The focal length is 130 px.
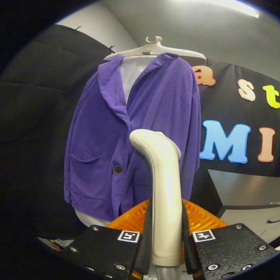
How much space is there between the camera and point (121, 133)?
0.961ft

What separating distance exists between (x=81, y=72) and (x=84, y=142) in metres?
0.864

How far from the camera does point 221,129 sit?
2.309ft

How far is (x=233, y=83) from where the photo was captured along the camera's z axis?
696 mm

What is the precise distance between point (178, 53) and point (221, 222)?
47.1 cm

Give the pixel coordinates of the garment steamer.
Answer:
(164, 187)

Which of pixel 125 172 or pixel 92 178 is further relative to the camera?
pixel 92 178

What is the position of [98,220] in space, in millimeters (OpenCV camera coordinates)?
(-147, 280, 309)

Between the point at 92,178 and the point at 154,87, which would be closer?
the point at 154,87

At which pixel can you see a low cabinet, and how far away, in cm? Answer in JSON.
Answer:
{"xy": [263, 202], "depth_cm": 17.1}

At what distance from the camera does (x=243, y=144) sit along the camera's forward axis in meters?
0.641

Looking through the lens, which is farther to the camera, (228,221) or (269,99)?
(269,99)

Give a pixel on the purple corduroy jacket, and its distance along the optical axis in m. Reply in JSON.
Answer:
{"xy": [115, 140], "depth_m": 0.304}

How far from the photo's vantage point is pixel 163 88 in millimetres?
276

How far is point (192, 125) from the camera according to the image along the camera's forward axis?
27.6 cm

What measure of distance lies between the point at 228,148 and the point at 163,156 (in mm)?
760

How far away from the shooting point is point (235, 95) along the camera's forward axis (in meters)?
0.684

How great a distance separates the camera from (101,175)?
0.314 meters

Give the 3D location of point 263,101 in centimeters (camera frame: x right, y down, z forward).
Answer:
(94.0, -38.1, 59.6)

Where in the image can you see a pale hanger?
(156,48)

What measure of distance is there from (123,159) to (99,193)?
0.140 meters
